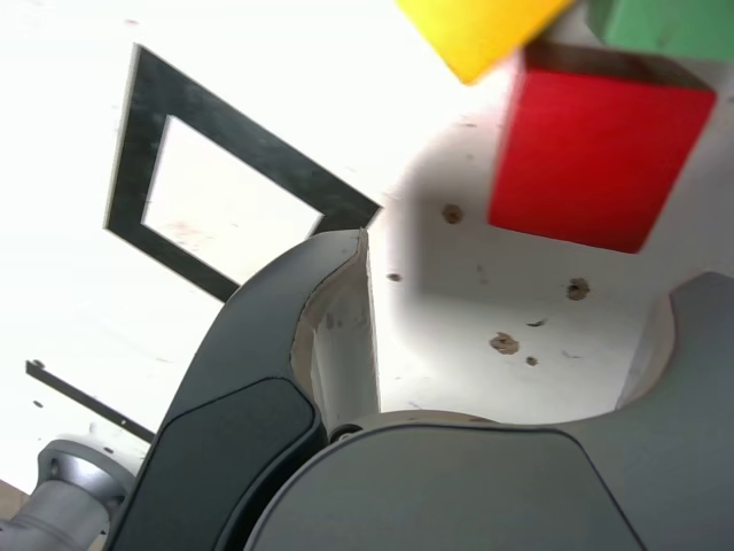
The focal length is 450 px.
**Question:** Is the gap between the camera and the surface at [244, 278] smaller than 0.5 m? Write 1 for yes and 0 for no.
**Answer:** 1

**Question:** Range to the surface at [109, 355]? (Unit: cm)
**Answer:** Measured from the camera, the surface at [109, 355] is 28.6 cm away.

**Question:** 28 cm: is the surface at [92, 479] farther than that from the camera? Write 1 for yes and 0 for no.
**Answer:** 1

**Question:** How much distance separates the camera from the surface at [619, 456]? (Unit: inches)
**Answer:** The surface at [619, 456] appears at a camera distance of 2.2 in.

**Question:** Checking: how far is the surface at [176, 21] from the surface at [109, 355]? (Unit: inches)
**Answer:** From the surface at [176, 21] to the surface at [109, 355] it is 8.5 in.

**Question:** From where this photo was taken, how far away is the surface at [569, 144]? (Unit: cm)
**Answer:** In this image, the depth of the surface at [569, 144] is roughly 10.4 cm.

